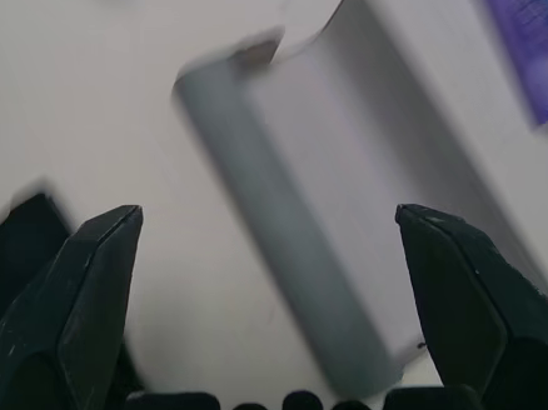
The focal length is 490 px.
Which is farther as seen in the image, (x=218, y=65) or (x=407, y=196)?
(x=407, y=196)

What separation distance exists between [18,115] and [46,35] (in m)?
0.04

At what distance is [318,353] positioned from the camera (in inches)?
7.89

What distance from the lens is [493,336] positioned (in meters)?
0.09

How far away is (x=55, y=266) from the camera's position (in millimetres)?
89

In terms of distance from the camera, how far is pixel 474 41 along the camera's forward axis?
0.967 feet

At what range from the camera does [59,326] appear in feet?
0.25

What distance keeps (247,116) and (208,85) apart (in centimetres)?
2.2

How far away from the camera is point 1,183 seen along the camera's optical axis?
18.0 cm

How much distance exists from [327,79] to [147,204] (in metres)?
0.11

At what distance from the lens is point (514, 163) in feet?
0.93

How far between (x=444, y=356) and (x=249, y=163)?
0.370 ft

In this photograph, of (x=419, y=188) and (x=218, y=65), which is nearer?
(x=218, y=65)

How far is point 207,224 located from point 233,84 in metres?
0.06

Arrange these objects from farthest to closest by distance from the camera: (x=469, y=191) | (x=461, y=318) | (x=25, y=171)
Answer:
(x=469, y=191), (x=25, y=171), (x=461, y=318)

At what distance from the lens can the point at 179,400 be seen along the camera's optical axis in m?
0.06

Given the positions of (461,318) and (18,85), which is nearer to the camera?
(461,318)

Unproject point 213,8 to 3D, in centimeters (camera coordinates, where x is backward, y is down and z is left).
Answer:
(-23.5, -9.6, 3.0)

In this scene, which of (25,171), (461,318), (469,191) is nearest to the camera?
(461,318)

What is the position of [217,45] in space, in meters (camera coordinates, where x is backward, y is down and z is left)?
(-0.231, -0.076, 0.027)

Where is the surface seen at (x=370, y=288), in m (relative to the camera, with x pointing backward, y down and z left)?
(-0.228, 0.037, -0.042)

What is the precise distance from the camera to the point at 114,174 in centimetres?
19.8

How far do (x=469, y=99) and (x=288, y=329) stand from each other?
0.17 m
